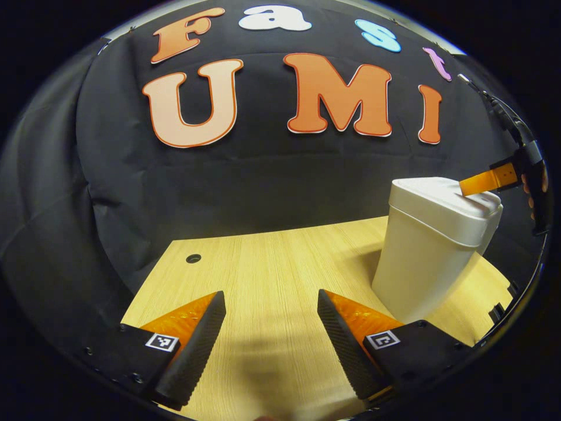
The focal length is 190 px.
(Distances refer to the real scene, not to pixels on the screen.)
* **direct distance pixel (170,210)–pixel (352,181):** 0.65m.
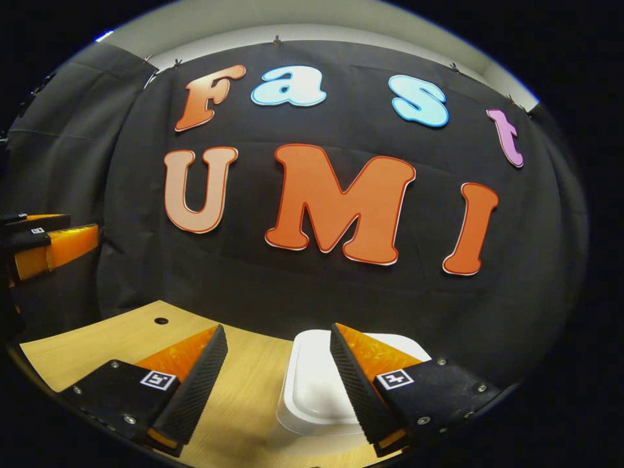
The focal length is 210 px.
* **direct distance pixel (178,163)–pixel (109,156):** 0.27m.
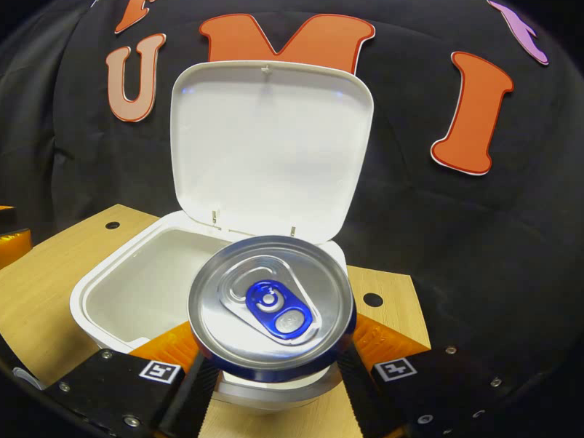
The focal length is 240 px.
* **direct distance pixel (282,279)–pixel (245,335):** 0.03m.
